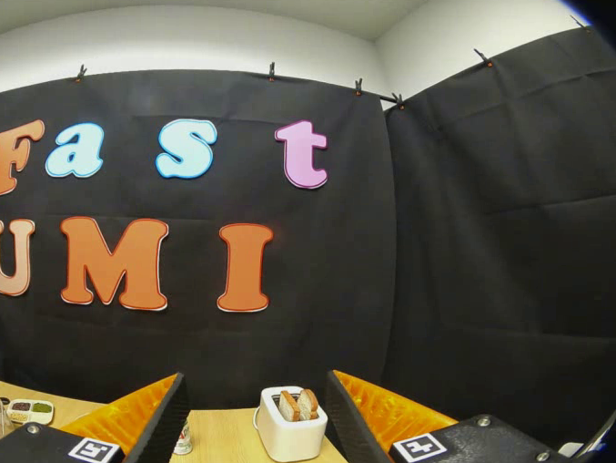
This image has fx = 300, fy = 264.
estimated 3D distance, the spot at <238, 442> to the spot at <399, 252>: 0.872 metres
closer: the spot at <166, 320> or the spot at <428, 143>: the spot at <166, 320>
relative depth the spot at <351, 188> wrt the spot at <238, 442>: 0.481 metres
